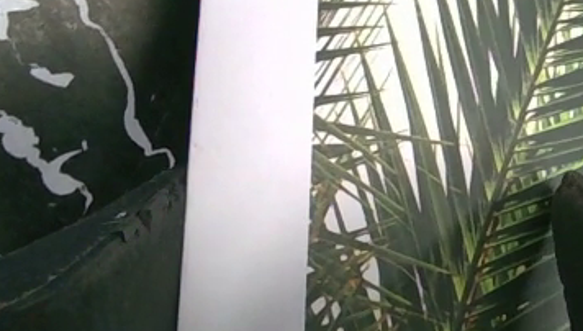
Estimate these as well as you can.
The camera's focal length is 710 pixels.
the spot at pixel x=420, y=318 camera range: 14.1 centimeters
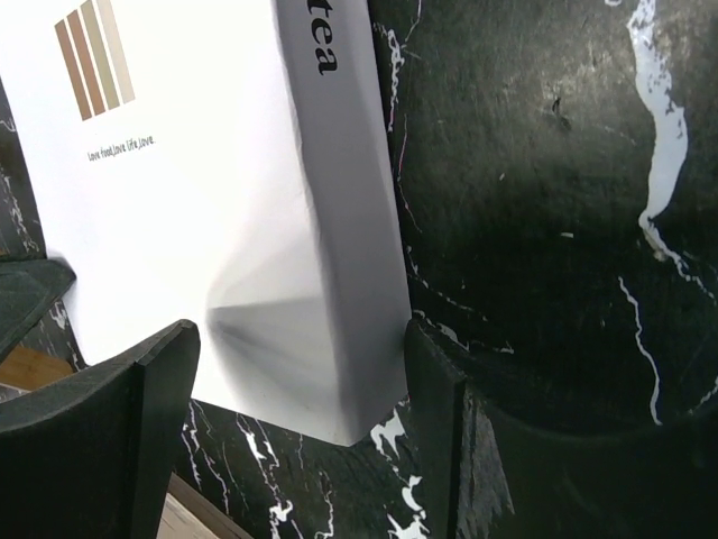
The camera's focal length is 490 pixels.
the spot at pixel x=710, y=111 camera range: 10.3 centimeters
